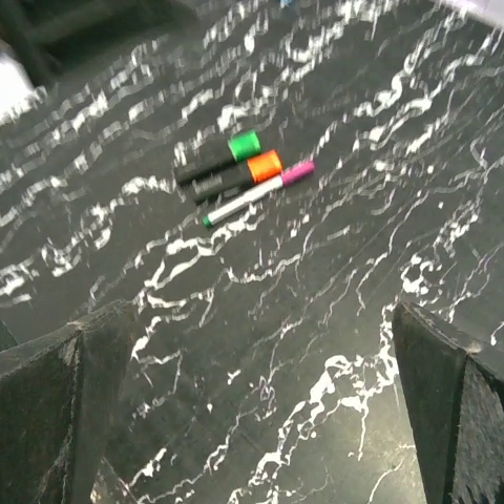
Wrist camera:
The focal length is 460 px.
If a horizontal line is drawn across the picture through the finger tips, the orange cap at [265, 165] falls above it.
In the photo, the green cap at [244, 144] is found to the left of the gripper.
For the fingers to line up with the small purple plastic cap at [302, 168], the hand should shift 0.031 metres to the right.
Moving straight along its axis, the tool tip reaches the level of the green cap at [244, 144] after 0.366 metres.
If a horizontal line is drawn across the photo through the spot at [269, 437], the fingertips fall above it.
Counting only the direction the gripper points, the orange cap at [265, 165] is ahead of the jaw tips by 0.333 metres.
